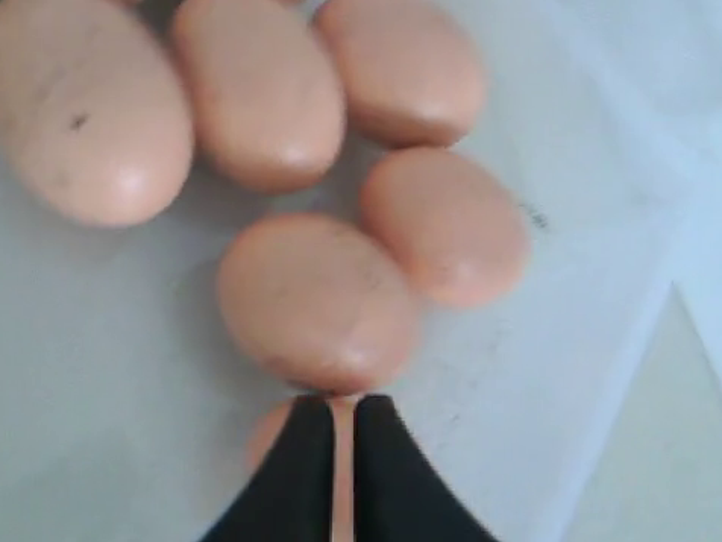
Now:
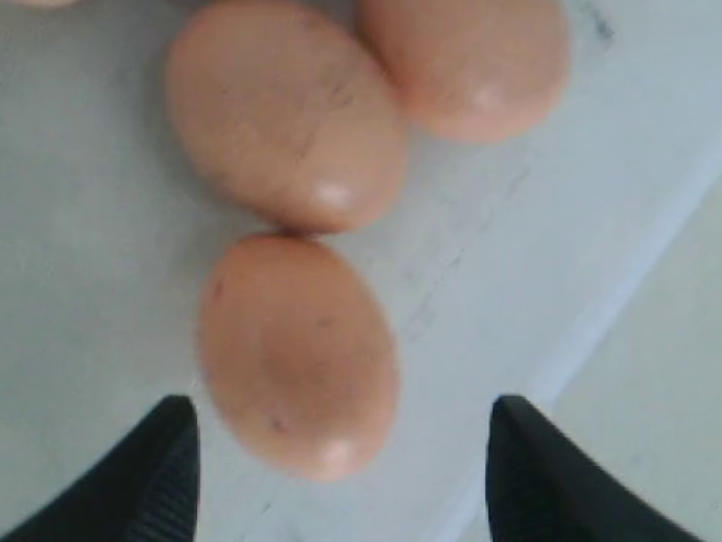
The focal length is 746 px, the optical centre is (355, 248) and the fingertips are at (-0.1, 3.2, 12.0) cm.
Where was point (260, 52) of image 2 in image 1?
[300, 255]
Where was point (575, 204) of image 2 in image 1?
[549, 358]
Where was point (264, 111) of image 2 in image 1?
[315, 301]
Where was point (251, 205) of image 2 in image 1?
[305, 378]
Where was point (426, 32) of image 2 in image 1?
[420, 226]
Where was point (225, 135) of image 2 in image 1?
[286, 324]
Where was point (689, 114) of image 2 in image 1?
[621, 279]
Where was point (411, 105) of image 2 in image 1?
[417, 282]
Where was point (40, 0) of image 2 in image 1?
[120, 219]
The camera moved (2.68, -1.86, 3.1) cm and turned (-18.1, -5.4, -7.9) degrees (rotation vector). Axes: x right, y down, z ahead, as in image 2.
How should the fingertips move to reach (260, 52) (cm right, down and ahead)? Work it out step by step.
Match in image 1: (300, 255)
Lens distortion: small
With the camera's turn undone = (300, 255) rotated by (18.1, 5.4, 7.9) degrees = (386, 10)
Parallax in x = 386 - 260 = 126 px
Pixels from centre = 386 - 355 = 31 px
Depth = (focal length * move right - pixels from centre * move ahead) / parallax = (746 * 2.68 - 31 * 3.1) / 126 = (1999.28 - 96.1) / 126 = 1903.18 / 126 = 15.1 cm
Right of the camera = (x - centre x) * depth / focal length = (260 - 355) * 15.1 / 746 = -1.9 cm
Down from the camera = (y - centre y) * depth / focal length = (52 - 248) * 15.1 / 746 = -4.0 cm
From the fingertips = (right, down, depth) - fingertips = (-1.9, -4.0, 15.1) - (-0.1, 3.2, 12.0) = (-1.8, -7.2, 3.1) cm
Between the fingers? no
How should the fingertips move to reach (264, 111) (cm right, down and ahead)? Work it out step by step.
Match in image 1: (315, 301)
Lens distortion: small
With the camera's turn undone = (315, 301) rotated by (18.1, 5.4, 7.9) degrees = (395, 61)
Parallax in x = 395 - 264 = 131 px
Pixels from centre = 395 - 355 = 40 px
Depth = (focal length * move right - pixels from centre * move ahead) / parallax = (746 * 2.68 - 40 * 3.1) / 131 = (1999.28 - 124) / 131 = 1875.28 / 131 = 14.3 cm
Right of the camera = (x - centre x) * depth / focal length = (264 - 355) * 14.3 / 746 = -1.7 cm
Down from the camera = (y - centre y) * depth / focal length = (111 - 248) * 14.3 / 746 = -2.6 cm
From the fingertips = (right, down, depth) - fingertips = (-1.7, -2.6, 14.3) - (-0.1, 3.2, 12.0) = (-1.6, -5.8, 2.3) cm
Between the fingers? no
